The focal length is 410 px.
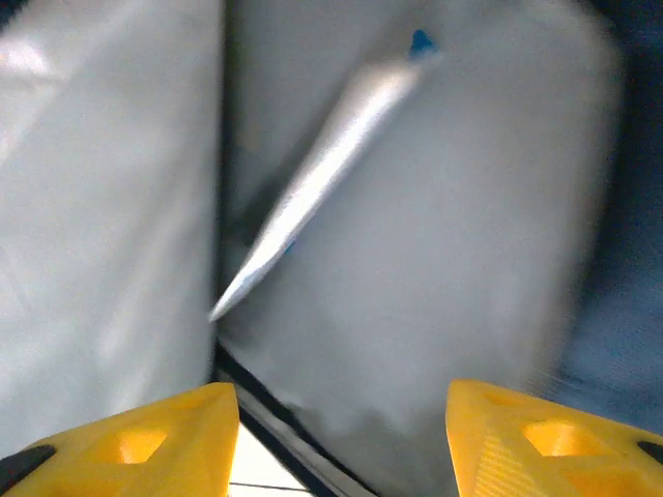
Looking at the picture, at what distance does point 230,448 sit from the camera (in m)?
0.089

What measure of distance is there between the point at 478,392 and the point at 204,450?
5.3cm

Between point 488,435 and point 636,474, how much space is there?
2.0 centimetres

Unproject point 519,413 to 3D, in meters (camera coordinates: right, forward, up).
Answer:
(0.033, 0.072, -0.028)

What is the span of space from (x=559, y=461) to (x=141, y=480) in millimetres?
59

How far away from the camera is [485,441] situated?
71mm

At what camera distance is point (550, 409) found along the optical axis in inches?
2.85

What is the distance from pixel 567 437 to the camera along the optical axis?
7.0cm

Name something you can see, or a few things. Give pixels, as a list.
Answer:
- thin silver-and-blue packet (322, 176)

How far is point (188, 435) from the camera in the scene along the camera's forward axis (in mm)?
67

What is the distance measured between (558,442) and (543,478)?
0.021 metres

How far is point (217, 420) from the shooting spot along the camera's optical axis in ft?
0.264

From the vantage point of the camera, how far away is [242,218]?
0.936 ft

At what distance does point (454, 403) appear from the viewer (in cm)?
8.7

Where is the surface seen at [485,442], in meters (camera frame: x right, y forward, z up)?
(0.027, 0.071, -0.033)
